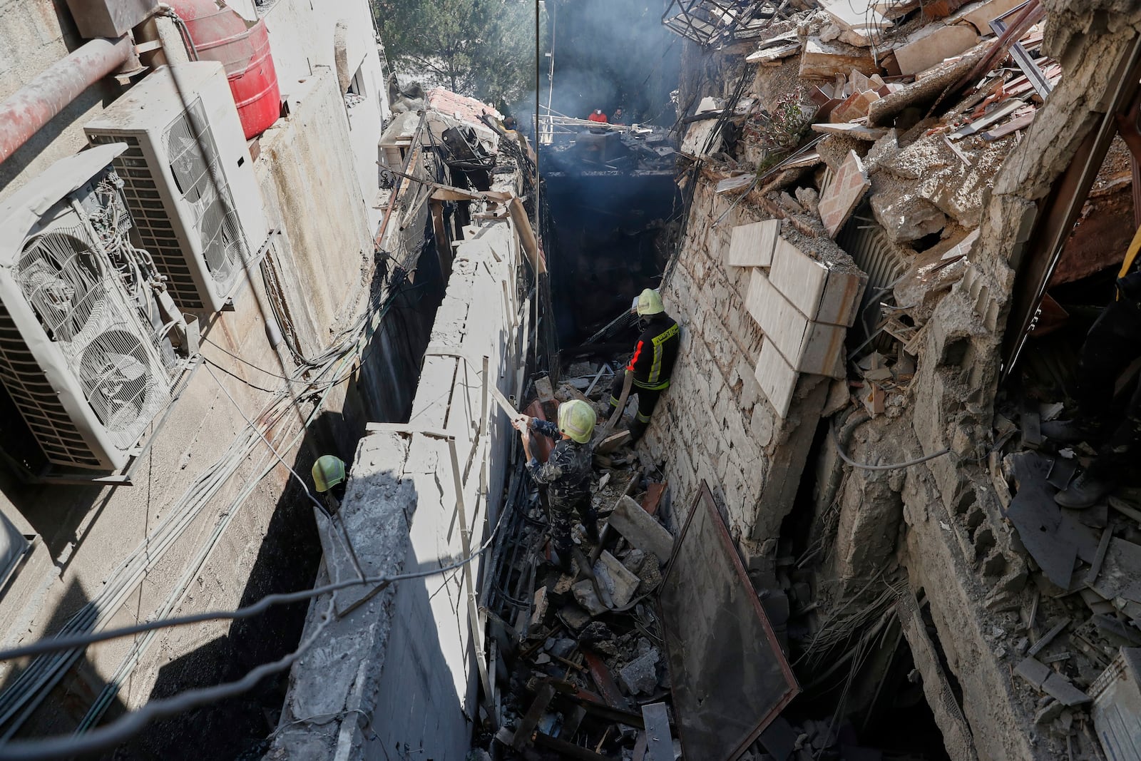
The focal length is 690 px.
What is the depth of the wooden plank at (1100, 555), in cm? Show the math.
Edge pixels: (1112, 523), (1088, 586)
Real size ≈ 27.6 cm
Apparent size = sqrt((1112 - 1088)^2 + (586 - 523)^2) = 67 px
Depth = focal length * real size / apparent size = 690 * 27.6 / 67 = 284.2 cm
